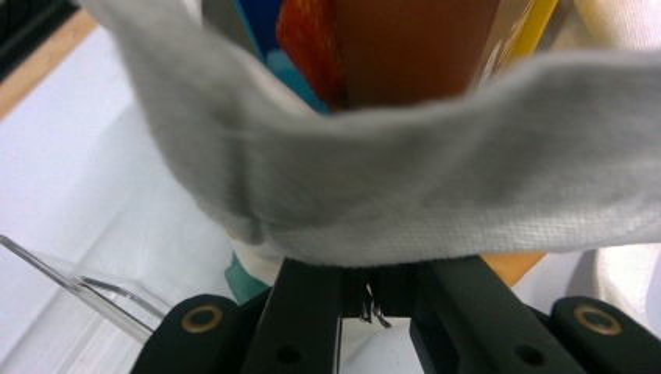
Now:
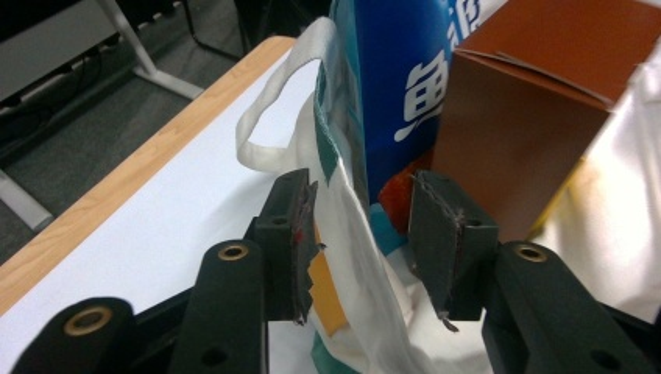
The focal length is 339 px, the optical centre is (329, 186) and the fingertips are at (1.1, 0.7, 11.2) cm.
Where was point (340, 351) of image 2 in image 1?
[255, 265]
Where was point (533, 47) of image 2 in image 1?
out of view
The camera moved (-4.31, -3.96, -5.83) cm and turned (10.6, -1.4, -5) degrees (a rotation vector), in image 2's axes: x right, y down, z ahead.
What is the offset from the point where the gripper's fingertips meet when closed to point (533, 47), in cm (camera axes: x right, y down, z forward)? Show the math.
Match in image 1: out of view, so can't triangulate
Depth by eye: about 12.8 cm
Right of the camera = (x - centre x) * depth / focal length = (533 - 329) * 12.8 / 339 = 7.7 cm
Down from the camera = (y - centre y) * depth / focal length = (47 - 186) * 12.8 / 339 = -5.2 cm
From the fingertips = (right, down, depth) - fingertips = (7.7, -5.2, 12.8) - (1.1, 0.7, 11.2) = (6.6, -5.9, 1.6) cm
Is that point where the fingertips would close? no
